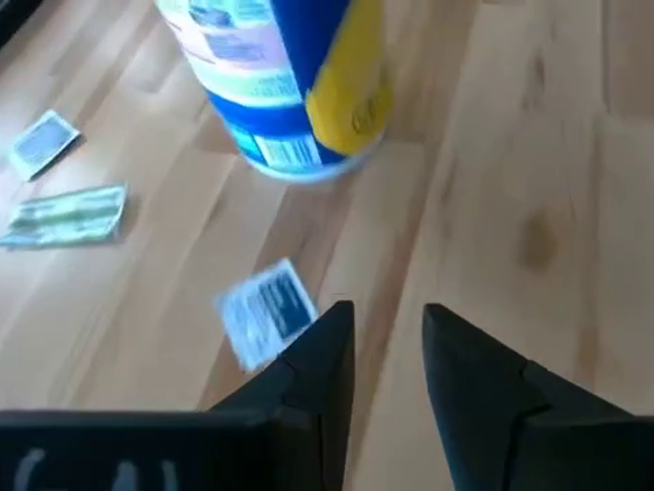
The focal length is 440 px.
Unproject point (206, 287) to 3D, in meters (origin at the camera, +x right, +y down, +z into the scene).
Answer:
(-0.073, 0.025, 0.273)

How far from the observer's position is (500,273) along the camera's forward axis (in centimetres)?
24.2

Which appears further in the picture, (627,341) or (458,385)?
(627,341)

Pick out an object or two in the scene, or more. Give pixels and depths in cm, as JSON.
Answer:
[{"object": "square packet", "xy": [267, 313], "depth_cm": 25.7}]

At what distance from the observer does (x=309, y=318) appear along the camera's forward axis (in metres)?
0.250

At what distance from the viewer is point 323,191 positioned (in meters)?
0.290

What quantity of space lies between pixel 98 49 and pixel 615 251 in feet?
1.465

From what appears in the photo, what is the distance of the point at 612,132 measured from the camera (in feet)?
0.891

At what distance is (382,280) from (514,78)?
181mm

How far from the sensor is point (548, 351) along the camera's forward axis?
0.713 ft

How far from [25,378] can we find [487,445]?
28.9 centimetres

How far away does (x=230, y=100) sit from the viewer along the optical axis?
0.235 meters

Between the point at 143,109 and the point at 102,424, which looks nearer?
the point at 102,424

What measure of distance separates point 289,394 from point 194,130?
313 mm

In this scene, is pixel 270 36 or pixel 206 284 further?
pixel 206 284

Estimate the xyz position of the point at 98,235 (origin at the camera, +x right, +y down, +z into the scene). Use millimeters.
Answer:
(-154, -7, 309)

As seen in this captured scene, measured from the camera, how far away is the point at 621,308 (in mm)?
220

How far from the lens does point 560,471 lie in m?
0.049
